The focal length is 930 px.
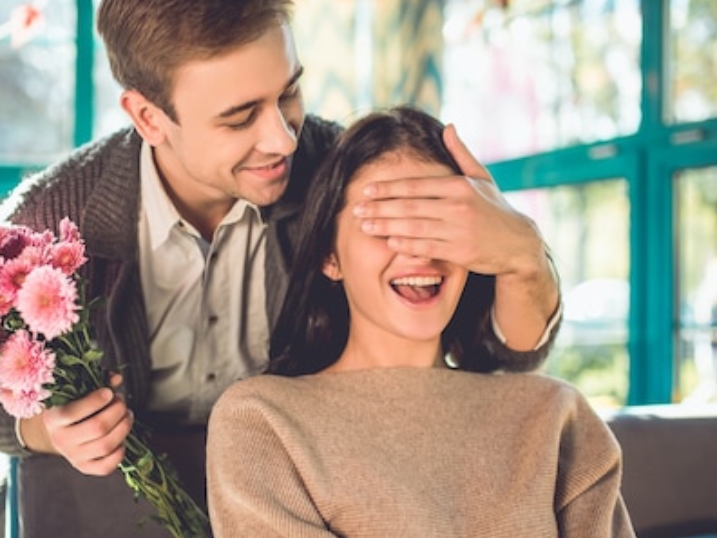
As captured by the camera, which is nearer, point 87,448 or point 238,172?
point 87,448

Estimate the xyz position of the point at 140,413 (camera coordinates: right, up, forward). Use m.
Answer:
(-0.39, -0.26, 1.64)

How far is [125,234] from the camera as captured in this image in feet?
5.24

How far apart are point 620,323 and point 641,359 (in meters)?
0.18

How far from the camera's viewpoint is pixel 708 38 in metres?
2.66

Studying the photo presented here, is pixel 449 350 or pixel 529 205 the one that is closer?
pixel 449 350

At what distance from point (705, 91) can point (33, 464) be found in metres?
2.07

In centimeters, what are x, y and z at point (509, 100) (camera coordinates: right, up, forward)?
(55, 62, 349)

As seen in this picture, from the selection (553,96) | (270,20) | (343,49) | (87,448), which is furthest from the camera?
(343,49)

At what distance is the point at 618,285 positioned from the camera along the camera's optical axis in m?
3.02

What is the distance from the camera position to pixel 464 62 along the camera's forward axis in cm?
380

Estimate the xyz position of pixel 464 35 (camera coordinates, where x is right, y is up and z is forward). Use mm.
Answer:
(420, 932, 3783)

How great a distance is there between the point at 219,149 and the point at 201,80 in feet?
0.37

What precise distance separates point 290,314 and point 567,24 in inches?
81.2

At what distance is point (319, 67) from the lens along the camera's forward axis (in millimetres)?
3848

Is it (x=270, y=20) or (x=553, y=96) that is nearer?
(x=270, y=20)

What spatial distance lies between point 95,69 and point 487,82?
1519 mm

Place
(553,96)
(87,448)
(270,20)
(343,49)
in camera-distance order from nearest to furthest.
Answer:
1. (87,448)
2. (270,20)
3. (553,96)
4. (343,49)

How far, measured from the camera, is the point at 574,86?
314cm

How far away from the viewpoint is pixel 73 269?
1.15 metres

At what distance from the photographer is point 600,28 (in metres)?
3.03

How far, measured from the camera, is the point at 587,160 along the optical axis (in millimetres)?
3050

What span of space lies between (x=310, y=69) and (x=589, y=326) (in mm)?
1560
